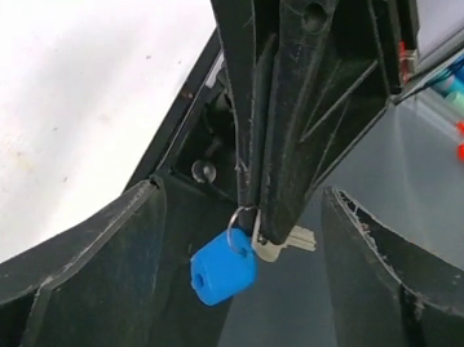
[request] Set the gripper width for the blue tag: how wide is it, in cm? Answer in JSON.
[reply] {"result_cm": 2.1}
